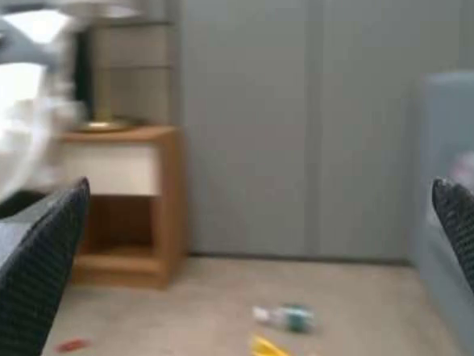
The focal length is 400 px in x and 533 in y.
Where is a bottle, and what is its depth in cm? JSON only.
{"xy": [284, 316], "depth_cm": 122.9}
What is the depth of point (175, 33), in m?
1.574
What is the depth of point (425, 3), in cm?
139.5
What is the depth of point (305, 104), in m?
1.532
